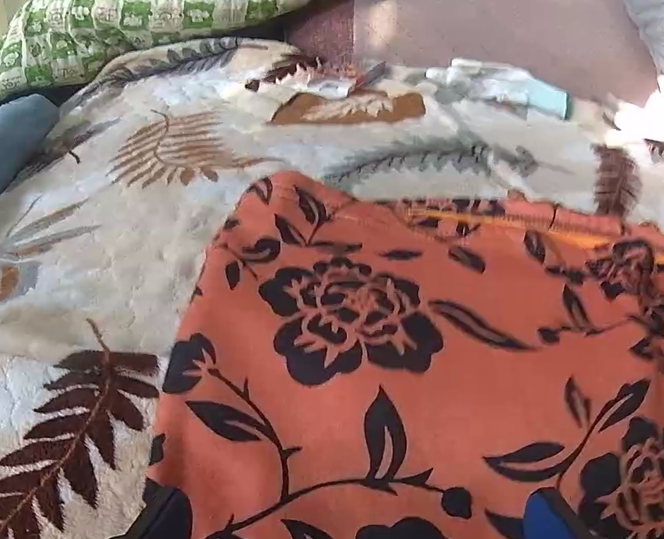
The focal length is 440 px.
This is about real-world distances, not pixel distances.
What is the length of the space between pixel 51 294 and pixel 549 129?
0.479 metres

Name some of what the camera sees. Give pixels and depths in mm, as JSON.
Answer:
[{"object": "orange garment", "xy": [427, 380], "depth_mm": 155}, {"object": "leaf-patterned blanket", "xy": [3, 380], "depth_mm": 174}]

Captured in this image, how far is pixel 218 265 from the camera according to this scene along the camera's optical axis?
7.71 inches

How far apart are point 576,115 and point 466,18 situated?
0.190m

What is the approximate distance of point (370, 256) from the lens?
21.5 centimetres

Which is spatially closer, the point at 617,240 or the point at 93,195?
the point at 617,240

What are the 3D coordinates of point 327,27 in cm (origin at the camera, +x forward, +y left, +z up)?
(53.0, 1.1, 33.7)

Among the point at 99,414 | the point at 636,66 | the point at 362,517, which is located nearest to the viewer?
the point at 362,517

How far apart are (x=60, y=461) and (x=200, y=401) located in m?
0.078

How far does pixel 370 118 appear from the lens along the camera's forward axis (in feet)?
1.321

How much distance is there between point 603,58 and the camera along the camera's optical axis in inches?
18.54

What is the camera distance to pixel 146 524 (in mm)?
79

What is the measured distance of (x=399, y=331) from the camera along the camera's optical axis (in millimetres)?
171

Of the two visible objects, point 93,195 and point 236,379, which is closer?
point 236,379

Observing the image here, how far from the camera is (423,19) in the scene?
500 millimetres

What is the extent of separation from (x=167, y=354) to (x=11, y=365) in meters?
0.094

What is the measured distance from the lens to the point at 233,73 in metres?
0.495

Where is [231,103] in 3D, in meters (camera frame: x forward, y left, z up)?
(0.437, 0.107, 0.184)
